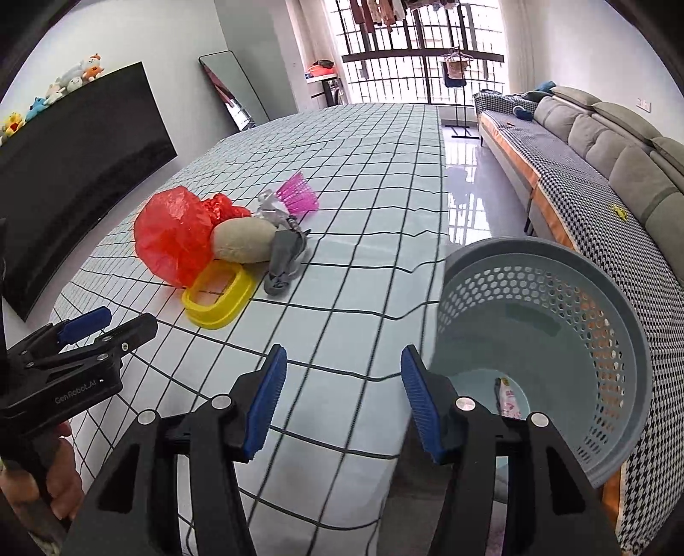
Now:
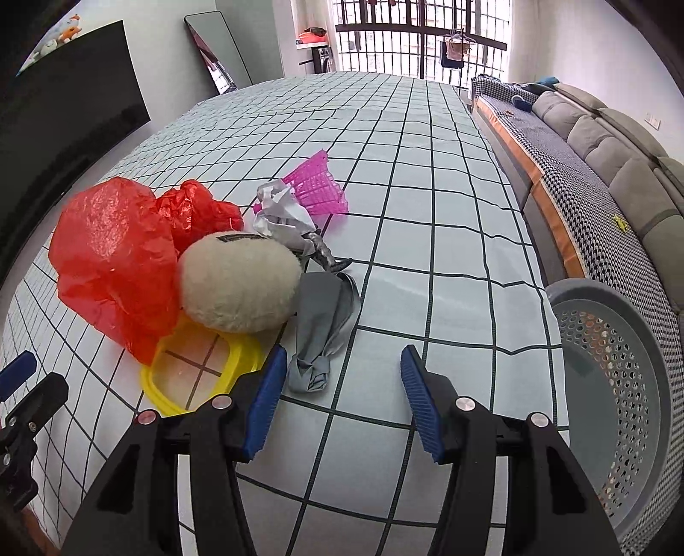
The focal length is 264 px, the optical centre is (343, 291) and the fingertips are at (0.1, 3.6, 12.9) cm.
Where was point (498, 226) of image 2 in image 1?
[423, 203]
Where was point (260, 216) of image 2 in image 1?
[259, 210]
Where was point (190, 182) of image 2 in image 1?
[219, 195]
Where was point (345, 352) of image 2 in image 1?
[300, 276]
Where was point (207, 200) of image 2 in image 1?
[229, 205]
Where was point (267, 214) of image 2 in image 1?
[262, 208]
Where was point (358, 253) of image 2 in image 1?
[319, 229]
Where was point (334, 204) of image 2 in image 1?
[309, 205]
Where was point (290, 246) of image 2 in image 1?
[273, 222]
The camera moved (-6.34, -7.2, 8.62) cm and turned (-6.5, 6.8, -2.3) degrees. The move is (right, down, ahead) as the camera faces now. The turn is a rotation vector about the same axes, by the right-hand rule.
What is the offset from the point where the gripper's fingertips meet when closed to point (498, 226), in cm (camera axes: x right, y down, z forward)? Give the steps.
In image 1: (423, 203)
Lens distortion: too large to triangulate
Depth by eye ≈ 17.9 cm
Right of the camera ≈ 12.4 cm
Down from the camera ≈ -5.2 cm
Offset = (right, down, depth) - fingertips = (12.4, -5.2, 17.9) - (0.1, 3.6, 12.9) = (12.3, -8.8, 5.0) cm
Between the fingers? no
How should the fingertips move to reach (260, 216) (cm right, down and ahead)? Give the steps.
In image 1: (259, 210)
Lens distortion: too large to triangulate
Depth by eye ≈ 14.4 cm
Right of the camera ≈ -4.8 cm
Down from the camera ≈ -4.4 cm
Offset = (right, down, depth) - fingertips = (-4.8, -4.4, 14.4) - (0.1, 3.6, 12.9) = (-4.9, -8.0, 1.5) cm
Between the fingers? no
